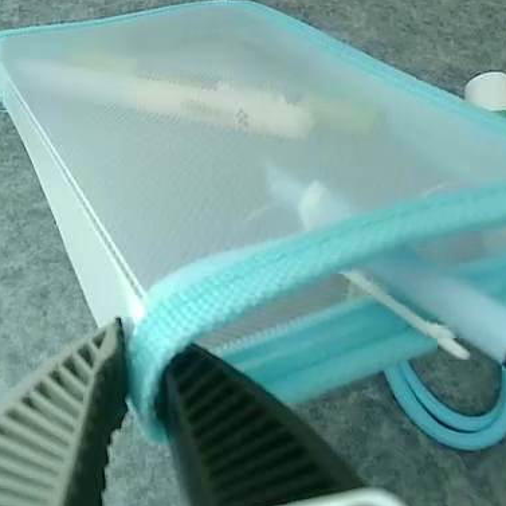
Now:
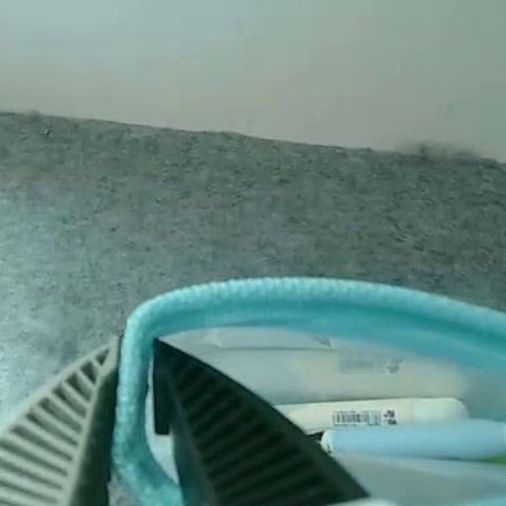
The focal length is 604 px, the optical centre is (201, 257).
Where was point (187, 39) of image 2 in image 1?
out of view
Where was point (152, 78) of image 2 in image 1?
out of view
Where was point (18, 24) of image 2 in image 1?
out of view
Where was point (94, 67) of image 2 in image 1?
out of view
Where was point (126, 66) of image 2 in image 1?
out of view
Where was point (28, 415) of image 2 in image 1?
on the gripper
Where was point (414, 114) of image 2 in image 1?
out of view
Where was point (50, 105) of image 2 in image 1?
out of view
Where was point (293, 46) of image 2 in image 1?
out of view
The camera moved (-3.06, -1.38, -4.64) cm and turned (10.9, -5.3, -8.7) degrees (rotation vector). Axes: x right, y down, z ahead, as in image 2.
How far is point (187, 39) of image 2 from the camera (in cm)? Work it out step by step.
In image 1: out of view, so can't triangulate
Depth ≈ 50.9 cm
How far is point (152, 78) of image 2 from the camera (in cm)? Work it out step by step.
In image 1: out of view, so can't triangulate
Depth ≈ 53.5 cm
